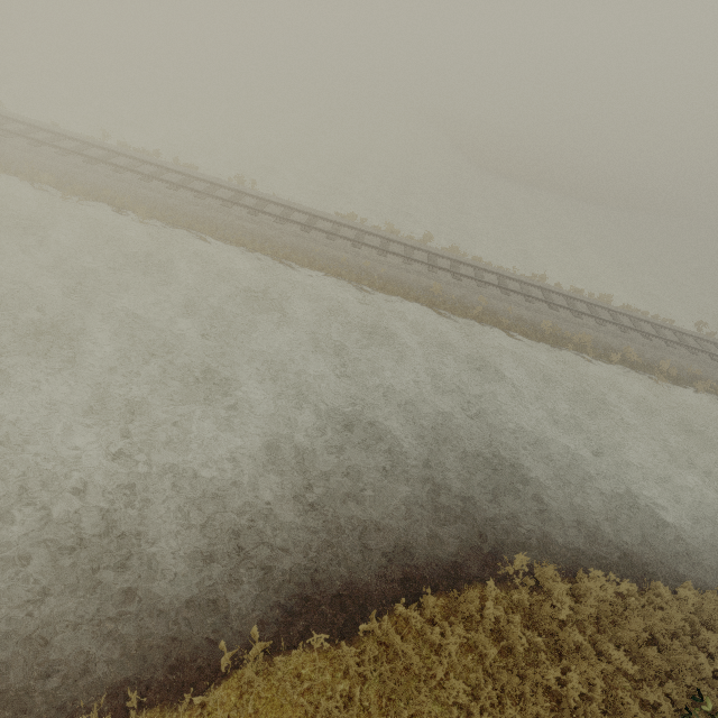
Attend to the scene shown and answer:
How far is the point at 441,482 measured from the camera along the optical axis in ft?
36.2

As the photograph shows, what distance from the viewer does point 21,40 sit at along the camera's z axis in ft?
113

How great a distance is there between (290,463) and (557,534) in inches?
324

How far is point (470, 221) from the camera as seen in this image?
96.5 feet

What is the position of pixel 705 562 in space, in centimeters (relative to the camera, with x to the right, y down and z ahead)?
(1096, 645, 1137)

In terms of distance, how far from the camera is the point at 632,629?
905 cm

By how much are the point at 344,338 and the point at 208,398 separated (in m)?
5.93

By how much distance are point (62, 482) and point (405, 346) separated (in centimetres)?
1198

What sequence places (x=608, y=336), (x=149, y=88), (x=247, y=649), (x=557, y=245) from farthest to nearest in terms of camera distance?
(x=149, y=88) > (x=557, y=245) > (x=608, y=336) > (x=247, y=649)

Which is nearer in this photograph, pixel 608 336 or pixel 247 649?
pixel 247 649

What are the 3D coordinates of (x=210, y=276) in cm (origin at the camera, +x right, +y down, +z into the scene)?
(-651, -361, 1573)

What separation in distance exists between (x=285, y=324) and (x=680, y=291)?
113ft

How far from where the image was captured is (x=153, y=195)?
17.9 m

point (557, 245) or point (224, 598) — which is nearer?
point (224, 598)

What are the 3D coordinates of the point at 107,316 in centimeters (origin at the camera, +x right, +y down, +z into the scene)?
(-888, -148, 1266)

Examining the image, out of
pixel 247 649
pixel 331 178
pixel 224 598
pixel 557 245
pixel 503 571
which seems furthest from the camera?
pixel 557 245

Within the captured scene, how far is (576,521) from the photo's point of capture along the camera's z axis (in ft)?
37.0

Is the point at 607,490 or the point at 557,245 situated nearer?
the point at 607,490
